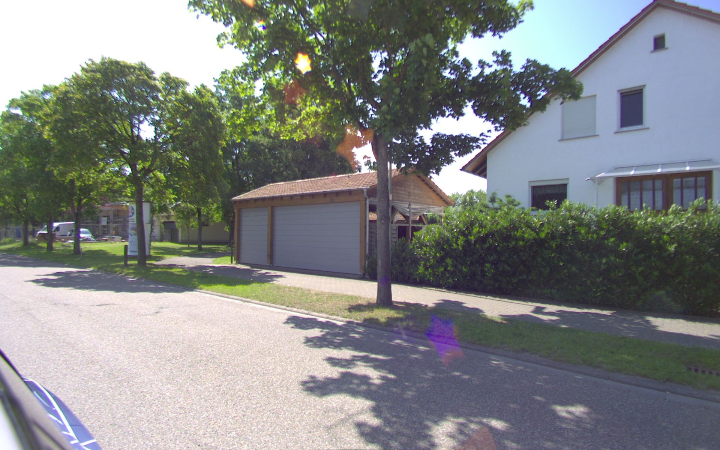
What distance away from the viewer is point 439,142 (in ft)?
24.5

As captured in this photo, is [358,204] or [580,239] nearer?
[580,239]

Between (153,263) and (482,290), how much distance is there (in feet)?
55.4

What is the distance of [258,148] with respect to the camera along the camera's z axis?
32273mm

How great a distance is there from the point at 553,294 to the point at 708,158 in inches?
258

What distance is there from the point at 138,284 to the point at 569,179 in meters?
14.8

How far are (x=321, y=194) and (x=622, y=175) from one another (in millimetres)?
9769

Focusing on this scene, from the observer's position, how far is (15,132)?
24.2 metres

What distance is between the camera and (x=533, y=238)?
901cm

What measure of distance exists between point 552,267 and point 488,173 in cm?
827

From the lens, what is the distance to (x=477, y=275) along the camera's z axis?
1006cm

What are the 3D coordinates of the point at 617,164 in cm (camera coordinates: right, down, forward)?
(840, -183, 1196)

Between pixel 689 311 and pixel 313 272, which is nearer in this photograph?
pixel 689 311

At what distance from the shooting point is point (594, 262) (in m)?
8.34

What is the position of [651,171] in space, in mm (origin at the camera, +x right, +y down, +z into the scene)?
(9109, -1574, 11488)

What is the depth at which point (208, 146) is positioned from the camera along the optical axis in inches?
641

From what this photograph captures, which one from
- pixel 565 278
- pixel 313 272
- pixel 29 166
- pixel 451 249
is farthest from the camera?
pixel 29 166

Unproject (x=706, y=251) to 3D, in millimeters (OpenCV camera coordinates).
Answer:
(6774, 511, 7203)

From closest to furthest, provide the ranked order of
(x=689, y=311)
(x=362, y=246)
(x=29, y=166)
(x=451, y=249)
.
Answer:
(x=689, y=311), (x=451, y=249), (x=362, y=246), (x=29, y=166)

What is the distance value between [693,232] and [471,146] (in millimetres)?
4652

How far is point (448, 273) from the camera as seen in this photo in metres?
10.4

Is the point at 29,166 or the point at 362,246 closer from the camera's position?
the point at 362,246

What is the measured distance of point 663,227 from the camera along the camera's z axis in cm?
763
